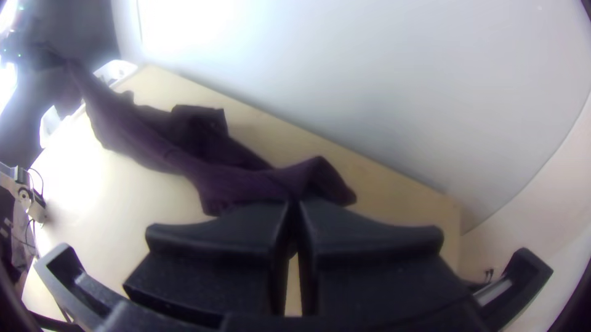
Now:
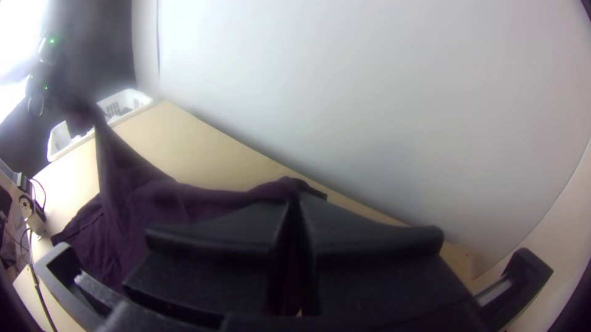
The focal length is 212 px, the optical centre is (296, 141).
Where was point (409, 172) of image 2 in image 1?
[393, 119]
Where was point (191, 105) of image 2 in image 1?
[176, 66]
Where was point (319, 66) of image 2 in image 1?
[299, 15]
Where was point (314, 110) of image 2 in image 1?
[296, 58]
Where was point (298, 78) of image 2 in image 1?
[279, 28]
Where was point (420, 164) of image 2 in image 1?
[404, 111]
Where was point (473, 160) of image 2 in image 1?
[458, 111]
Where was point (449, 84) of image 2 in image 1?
[431, 33]
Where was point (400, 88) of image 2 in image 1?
[381, 35]
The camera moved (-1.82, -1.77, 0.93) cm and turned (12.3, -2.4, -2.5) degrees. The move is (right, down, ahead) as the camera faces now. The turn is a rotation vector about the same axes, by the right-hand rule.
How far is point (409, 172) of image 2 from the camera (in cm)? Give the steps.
Same point in image 1: (393, 119)
Lens distortion: too large to triangulate
Estimated depth: about 48.2 cm
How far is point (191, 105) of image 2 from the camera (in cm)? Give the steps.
Same point in image 1: (176, 66)
Lens distortion: too large to triangulate
Estimated depth: about 88.6 cm
